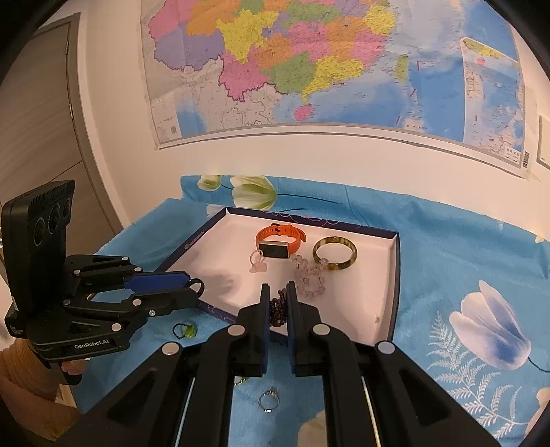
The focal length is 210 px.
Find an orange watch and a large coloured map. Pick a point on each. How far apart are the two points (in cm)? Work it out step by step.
Orange watch: at (272, 249), depth: about 28.9 cm
Large coloured map: at (277, 59), depth: about 27.3 cm
Difference in the image plane: about 32.9 cm
Depth difference = 28.9 - 27.3 = 1.6 cm
Distance = sqrt(difference in the image plane^2 + depth difference^2) = sqrt(32.9^2 + 1.6^2) = 32.9 cm
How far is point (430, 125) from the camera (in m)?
0.225
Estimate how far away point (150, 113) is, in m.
0.500
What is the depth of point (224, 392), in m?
0.049
